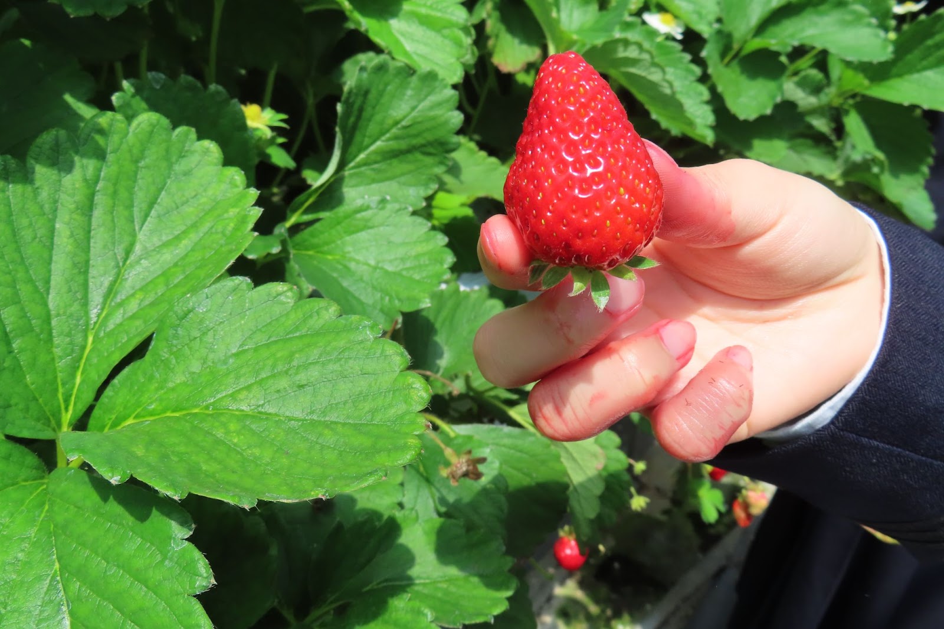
Operator: What is the true 3D distance from the green calyx at (586, 277) to pixel (751, 32)? (in metres) Round it. Return JSON.
Robot: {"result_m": 0.21}
Operator: How far is the white shirt cuff from where the picture was taken? (in metres) Round it. Return JSON.
Robot: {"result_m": 0.32}
Operator: What depth would a depth sensor at the camera report for the green strawberry leaf at (257, 402)? (in metres) Round it. Return JSON.
Robot: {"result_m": 0.21}
Operator: Distance to pixel (751, 32) exceeds distance to pixel (118, 179) by how much? (in metres) Round it. Return JSON.
Robot: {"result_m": 0.15}
